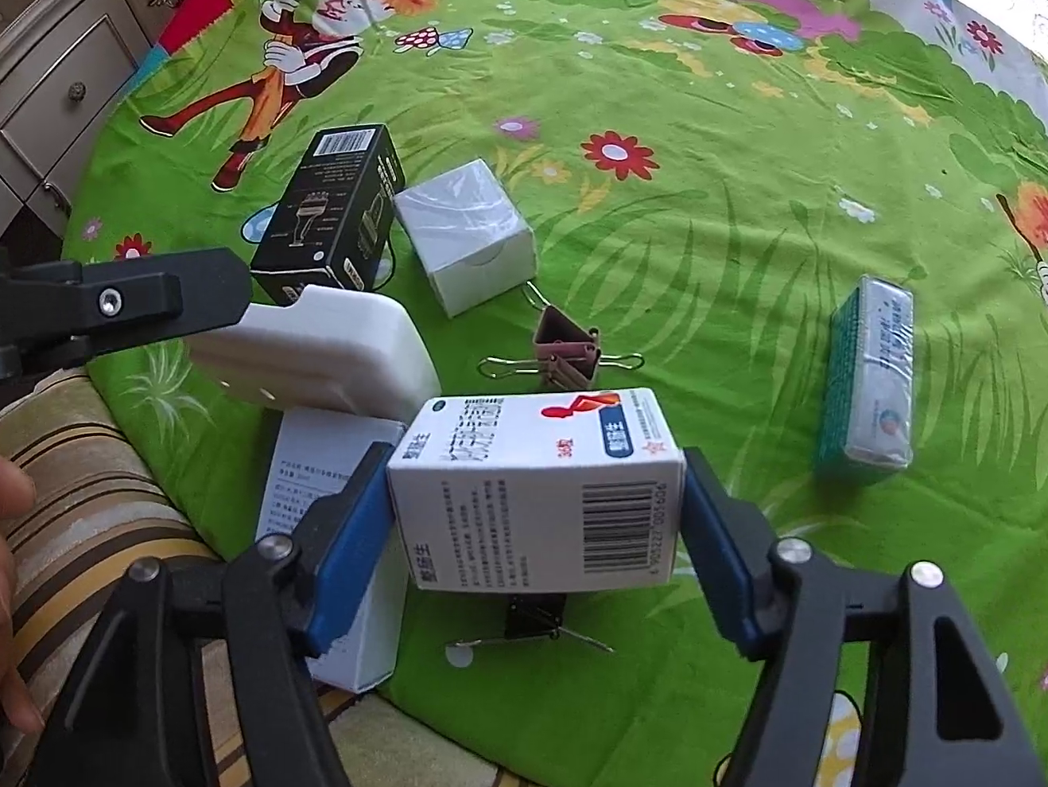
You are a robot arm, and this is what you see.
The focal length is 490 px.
teleop here, will the white cube box at pixel [467, 233] fit between the pads at 60 mm open?
[a] Yes
[b] No

a

I need to know which of the brown binder clip at pixel [570, 352] and the white plastic holder is farther from the camera.
[a] the white plastic holder
[b] the brown binder clip

b

Which one's nearer, the black box at pixel [331, 209] or the black binder clip at pixel [530, 623]?
[a] the black binder clip
[b] the black box

a

How far is the bench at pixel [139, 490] from where the picture was taken?
[a] 154 mm
[b] 92 mm

a

what depth is the green-and-white box at pixel [872, 376] at
[a] 218 mm
[b] 50 mm
[c] 134 mm
[d] 82 mm

c

